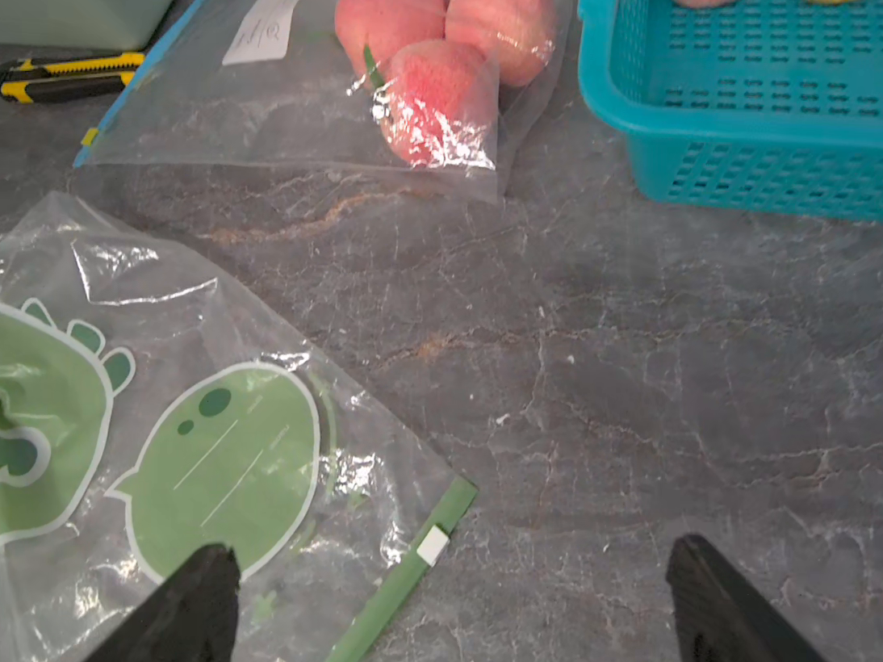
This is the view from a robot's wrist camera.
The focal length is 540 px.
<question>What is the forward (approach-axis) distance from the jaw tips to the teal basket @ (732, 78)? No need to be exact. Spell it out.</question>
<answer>Three hundred four millimetres.</answer>
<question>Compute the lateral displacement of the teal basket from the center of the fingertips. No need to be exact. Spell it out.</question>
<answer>Right: one hundred seventy-nine millimetres.</answer>
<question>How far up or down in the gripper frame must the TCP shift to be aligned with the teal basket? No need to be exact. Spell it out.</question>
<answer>Up: forty millimetres.</answer>
